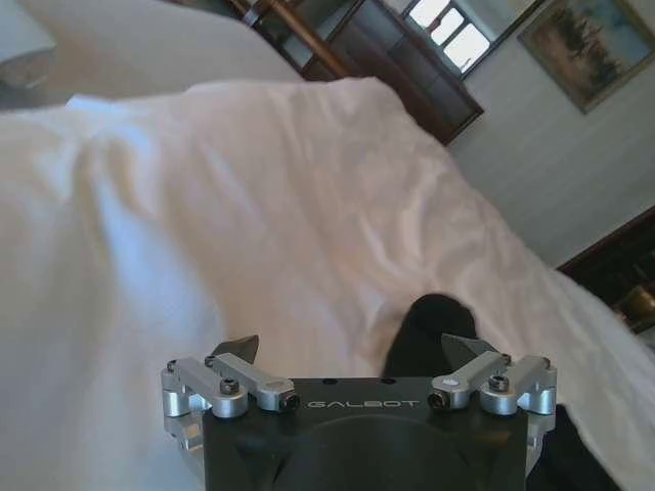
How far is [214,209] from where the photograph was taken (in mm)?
230

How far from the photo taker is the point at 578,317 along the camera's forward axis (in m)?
1.084

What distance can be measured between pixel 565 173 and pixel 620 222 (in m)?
0.617

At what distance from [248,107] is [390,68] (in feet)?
8.787

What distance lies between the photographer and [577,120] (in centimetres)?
299.4

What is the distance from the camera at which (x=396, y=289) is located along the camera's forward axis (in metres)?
0.387

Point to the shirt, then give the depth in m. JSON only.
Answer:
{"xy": [430, 332], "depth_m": 0.320}

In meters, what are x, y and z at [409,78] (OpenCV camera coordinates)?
(0.551, -1.163, 2.715)

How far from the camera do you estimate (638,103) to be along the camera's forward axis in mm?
2873

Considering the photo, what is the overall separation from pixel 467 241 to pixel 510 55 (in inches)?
110.87

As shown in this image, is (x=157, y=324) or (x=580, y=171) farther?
(x=580, y=171)

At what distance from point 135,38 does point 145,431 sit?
799 mm

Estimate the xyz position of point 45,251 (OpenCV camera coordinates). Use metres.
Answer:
(-0.102, 0.000, 0.144)

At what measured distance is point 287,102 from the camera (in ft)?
1.368

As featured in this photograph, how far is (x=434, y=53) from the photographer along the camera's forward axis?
2640 mm

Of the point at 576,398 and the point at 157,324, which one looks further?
the point at 576,398

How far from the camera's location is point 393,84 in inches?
108.23

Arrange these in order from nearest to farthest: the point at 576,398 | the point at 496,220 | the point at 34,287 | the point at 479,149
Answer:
1. the point at 34,287
2. the point at 576,398
3. the point at 496,220
4. the point at 479,149
